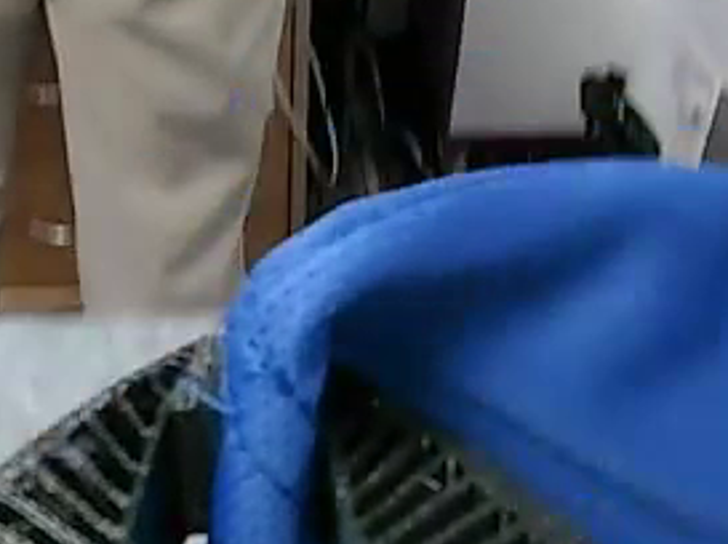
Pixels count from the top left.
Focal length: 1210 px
Q1. What depth does the camera see the spot at (502, 398) at (millimetres)?
A1. Around 136 millimetres.

Q2. Check which of the spot at (684, 28) and the spot at (220, 484) is farther from the camera.
A2. Looks like the spot at (684, 28).

Q3. In this image, which is closer: the spot at (684, 81) or the spot at (377, 465)?
A3. The spot at (377, 465) is closest.

Q4. Ranking the spot at (460, 4) and the spot at (324, 433) by distance from the camera, which comes out farther?
A4. Farther: the spot at (460, 4)

Q5. Please determine how far apart the spot at (684, 81) and the spot at (460, 4) are. Answer in millimetres.
A5. Looks like 304 millimetres.

Q6. So how far is the spot at (684, 28) from the spot at (502, 398) (millimetres)?
A6. It comes to 1198 millimetres.

